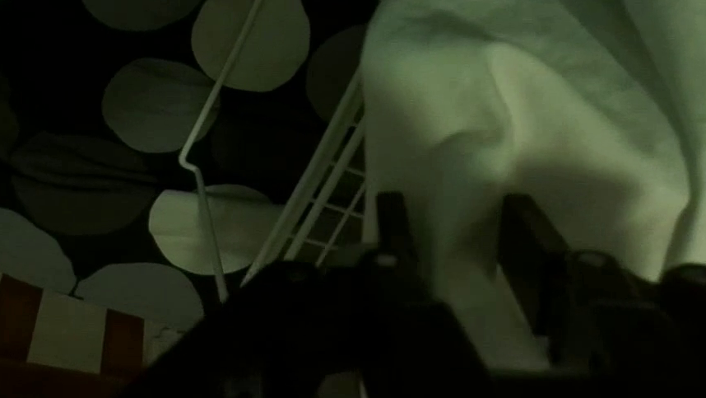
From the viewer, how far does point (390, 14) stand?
0.570 feet

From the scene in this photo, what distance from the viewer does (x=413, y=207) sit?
0.554ft

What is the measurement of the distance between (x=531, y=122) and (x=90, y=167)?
42.1cm

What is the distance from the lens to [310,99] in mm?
494

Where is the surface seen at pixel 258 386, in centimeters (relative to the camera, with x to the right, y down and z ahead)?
(-1.6, 3.1, 10.1)

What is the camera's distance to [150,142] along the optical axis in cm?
49.6

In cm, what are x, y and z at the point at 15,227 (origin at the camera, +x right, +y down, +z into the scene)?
(-28.6, 2.3, 50.9)

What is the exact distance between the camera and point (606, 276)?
0.12 metres

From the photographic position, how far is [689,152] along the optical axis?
0.17 meters

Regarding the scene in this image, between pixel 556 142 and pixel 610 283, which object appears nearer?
pixel 610 283

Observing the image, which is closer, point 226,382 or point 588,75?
point 226,382

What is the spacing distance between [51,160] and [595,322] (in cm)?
48.3

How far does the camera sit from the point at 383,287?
117mm

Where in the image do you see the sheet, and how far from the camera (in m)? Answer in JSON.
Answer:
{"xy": [552, 89], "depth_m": 0.163}

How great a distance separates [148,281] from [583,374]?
50.2 cm

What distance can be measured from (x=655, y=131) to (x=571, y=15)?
63mm

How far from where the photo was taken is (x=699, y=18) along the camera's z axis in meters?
0.19

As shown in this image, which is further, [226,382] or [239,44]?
[239,44]
